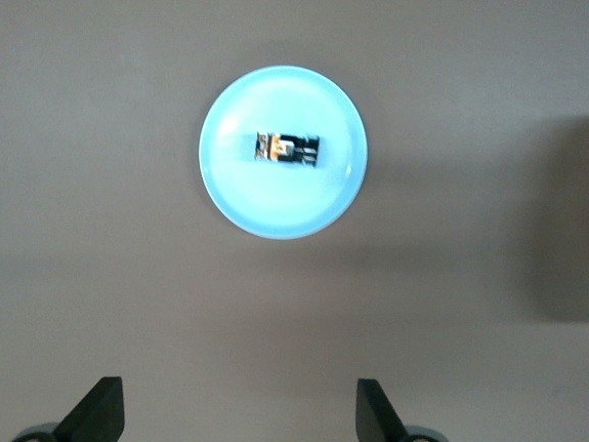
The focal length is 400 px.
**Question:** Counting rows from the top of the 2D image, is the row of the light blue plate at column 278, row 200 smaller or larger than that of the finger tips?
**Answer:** smaller

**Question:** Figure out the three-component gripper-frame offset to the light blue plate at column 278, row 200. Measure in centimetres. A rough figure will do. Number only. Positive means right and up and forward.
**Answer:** (3, 9, 31)

